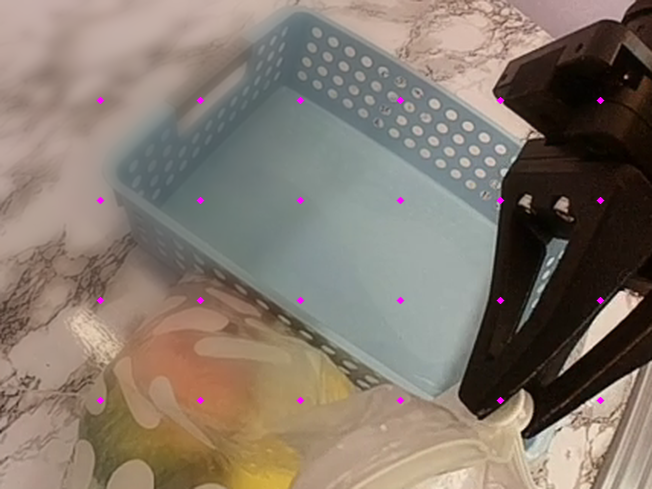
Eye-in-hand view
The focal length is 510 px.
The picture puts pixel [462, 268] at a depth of 0.393 m.
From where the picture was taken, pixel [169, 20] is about 0.438 m away.
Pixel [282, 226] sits 0.367 m from the camera.
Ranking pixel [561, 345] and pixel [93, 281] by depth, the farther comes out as pixel [93, 281].
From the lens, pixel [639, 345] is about 0.123 m away.
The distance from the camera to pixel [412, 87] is 0.372 m.
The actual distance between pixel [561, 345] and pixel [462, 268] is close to 0.271 m.
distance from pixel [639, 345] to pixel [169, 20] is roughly 0.458 m
